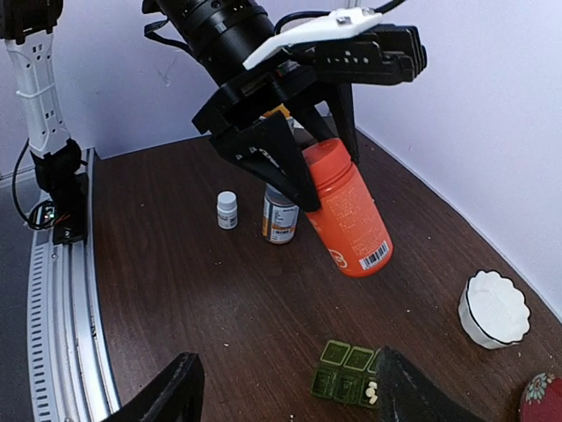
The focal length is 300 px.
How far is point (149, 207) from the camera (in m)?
0.509
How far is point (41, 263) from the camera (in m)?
0.380
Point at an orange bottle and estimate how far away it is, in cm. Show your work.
Pixel: (348, 223)
Edges: (312, 224), (370, 195)
Apparent size = √((370 − 312)² + (224 − 195)²) = 65 px
True size ≈ 4.9 cm
Depth = focal length × true size / apparent size = 300 × 4.9 / 65 = 22.6 cm
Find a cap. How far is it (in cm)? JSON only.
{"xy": [328, 157], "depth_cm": 20.1}
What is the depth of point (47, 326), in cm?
30.8
